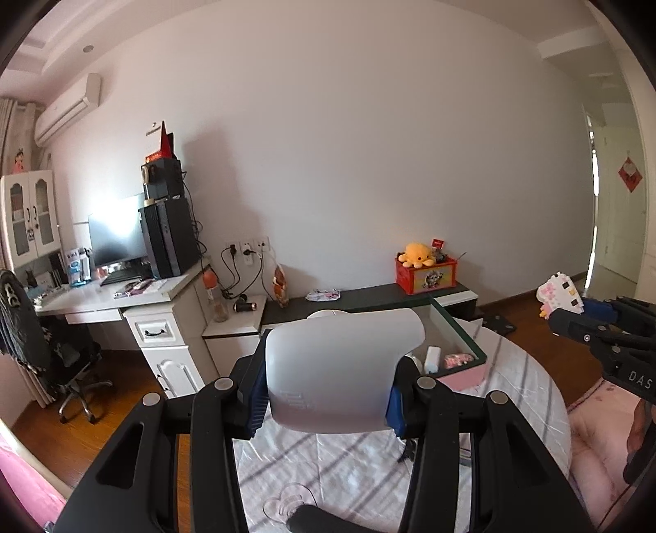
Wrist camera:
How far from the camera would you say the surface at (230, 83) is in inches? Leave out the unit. 43.2
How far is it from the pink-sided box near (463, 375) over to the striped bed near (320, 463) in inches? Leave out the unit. 9.6
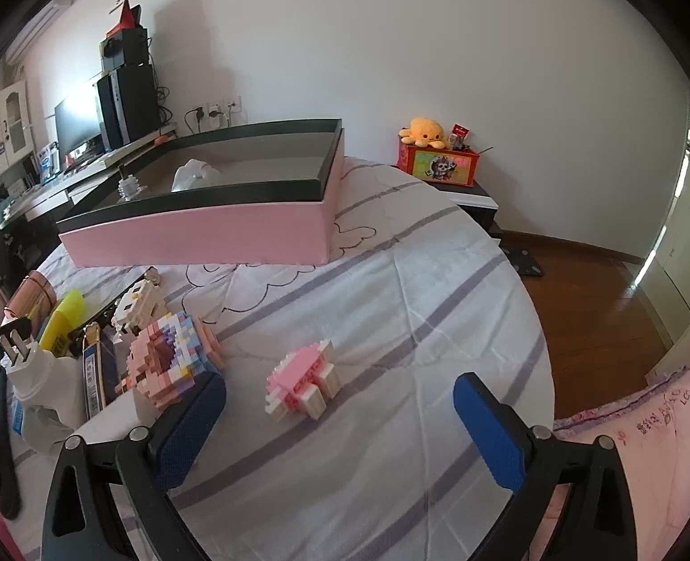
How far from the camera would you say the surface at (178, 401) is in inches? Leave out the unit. 3.8
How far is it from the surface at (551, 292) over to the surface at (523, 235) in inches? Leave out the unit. 17.2
